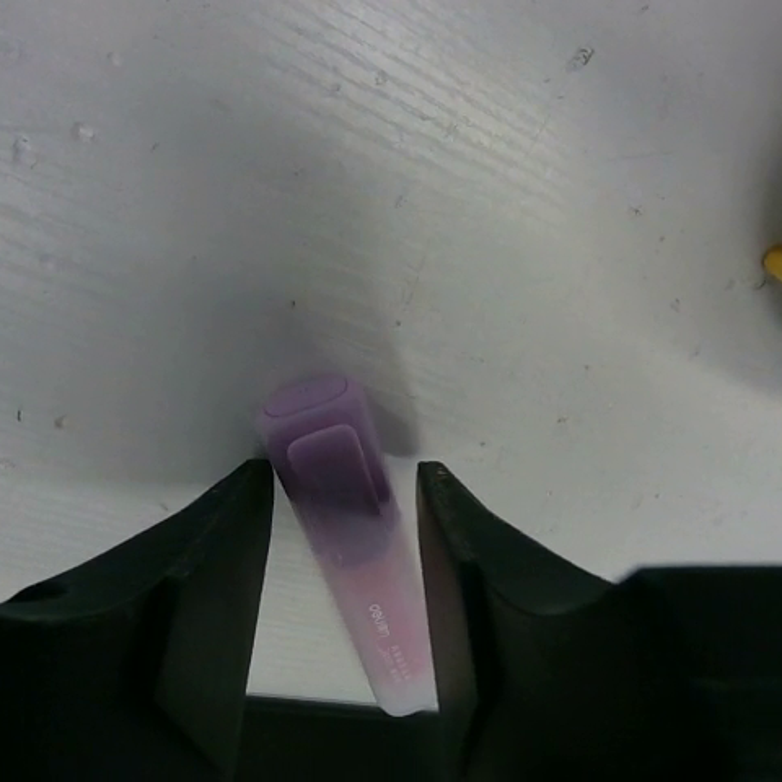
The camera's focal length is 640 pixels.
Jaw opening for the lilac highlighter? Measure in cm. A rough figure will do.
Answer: 2 centimetres
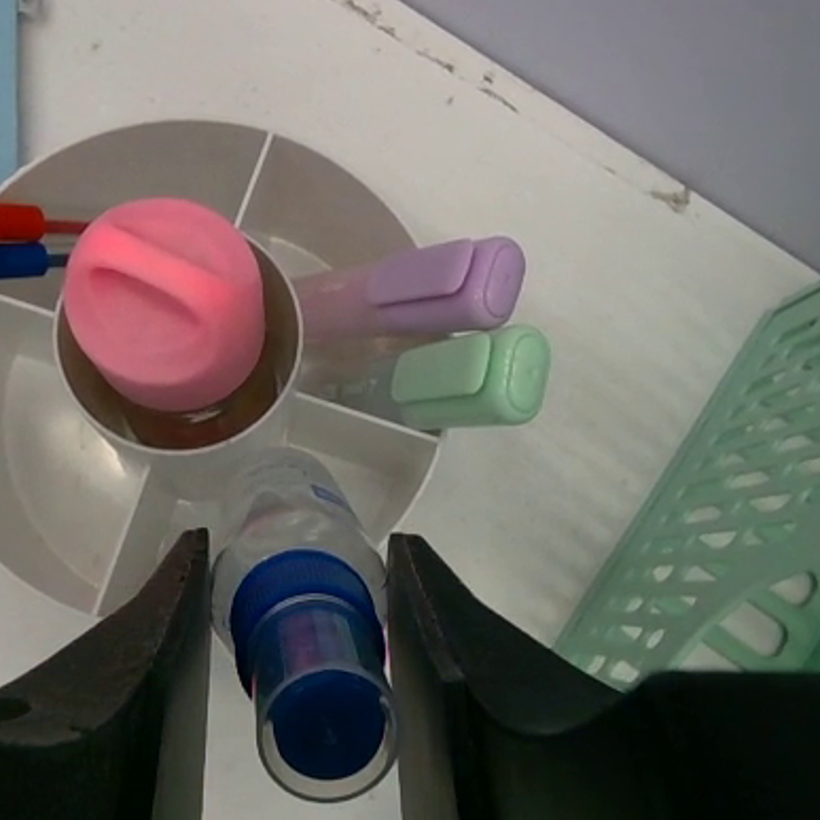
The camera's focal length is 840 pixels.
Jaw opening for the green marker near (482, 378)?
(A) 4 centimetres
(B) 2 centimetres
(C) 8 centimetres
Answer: B
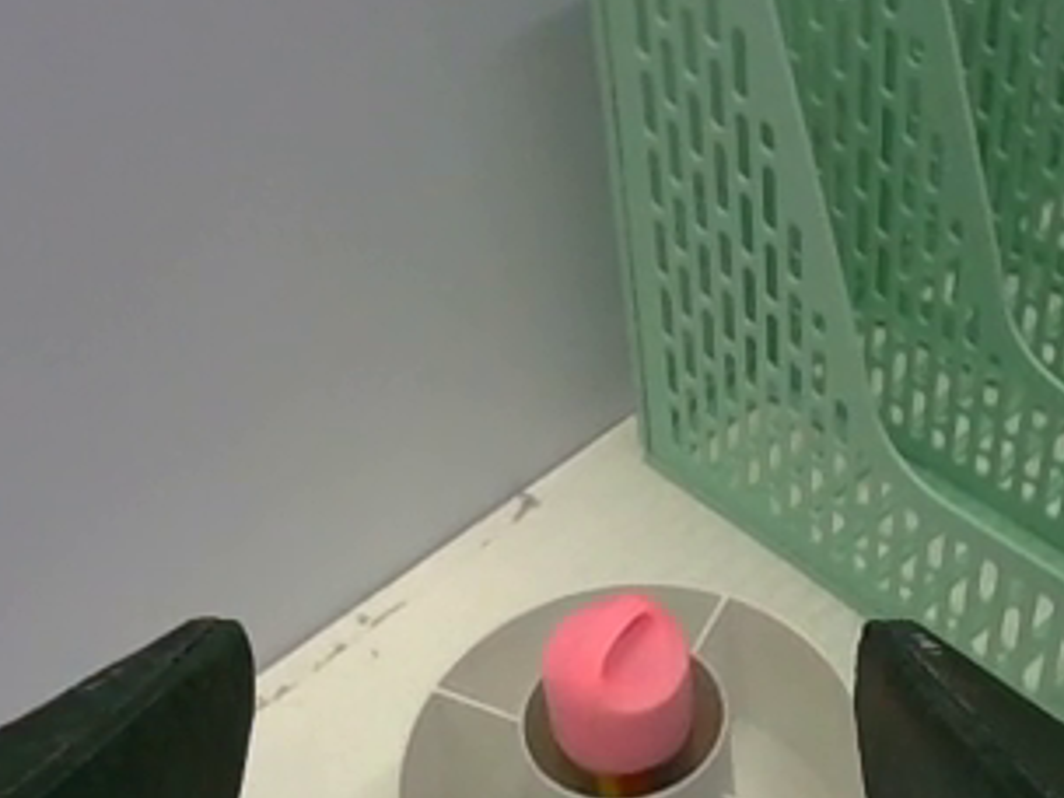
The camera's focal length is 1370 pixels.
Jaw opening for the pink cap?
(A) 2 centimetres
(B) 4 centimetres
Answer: B
